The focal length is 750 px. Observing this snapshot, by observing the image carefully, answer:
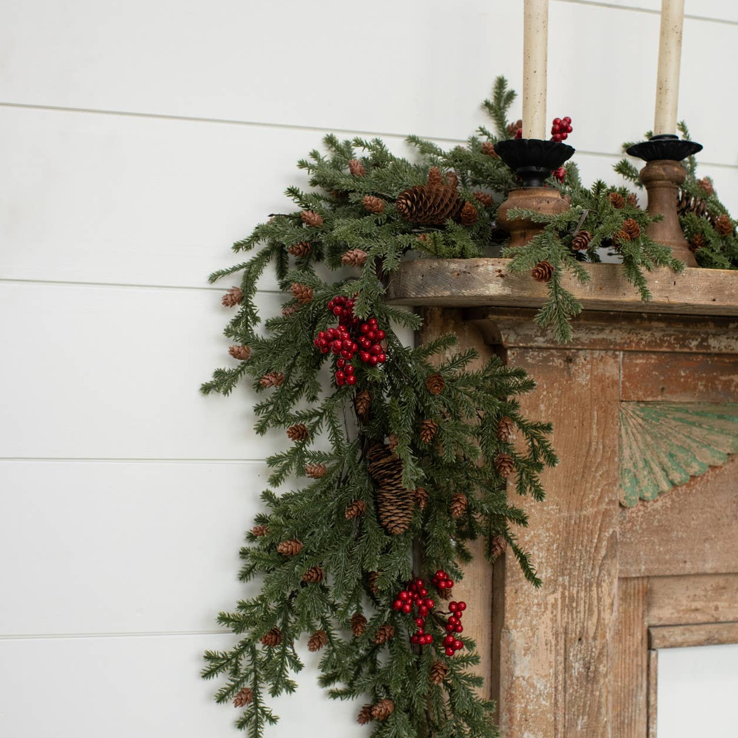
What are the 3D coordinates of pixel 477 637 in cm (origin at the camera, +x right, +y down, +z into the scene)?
(14, 34, 94)

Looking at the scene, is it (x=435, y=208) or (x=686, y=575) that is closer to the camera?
(x=435, y=208)

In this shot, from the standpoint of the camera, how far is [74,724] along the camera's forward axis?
87 centimetres

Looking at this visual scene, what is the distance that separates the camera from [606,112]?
1009 millimetres

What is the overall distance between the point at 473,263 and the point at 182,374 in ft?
1.22

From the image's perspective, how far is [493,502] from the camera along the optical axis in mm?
876

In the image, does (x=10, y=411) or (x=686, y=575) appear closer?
(x=10, y=411)

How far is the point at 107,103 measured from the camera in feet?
2.87

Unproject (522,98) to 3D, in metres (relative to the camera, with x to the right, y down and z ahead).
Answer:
(0.19, -0.33, 0.92)

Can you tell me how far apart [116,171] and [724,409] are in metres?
0.84

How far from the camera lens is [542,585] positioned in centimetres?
94

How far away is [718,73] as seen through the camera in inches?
41.2

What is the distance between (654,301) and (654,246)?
65 mm

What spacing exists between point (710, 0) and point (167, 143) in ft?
2.52

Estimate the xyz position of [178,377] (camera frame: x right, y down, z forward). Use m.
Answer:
(-0.23, 0.01, 0.90)

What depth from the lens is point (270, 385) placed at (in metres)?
0.86

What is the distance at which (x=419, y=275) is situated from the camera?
0.81 meters

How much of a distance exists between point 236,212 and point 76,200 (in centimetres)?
18

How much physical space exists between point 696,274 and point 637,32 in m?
0.40

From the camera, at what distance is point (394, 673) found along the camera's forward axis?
0.87 m
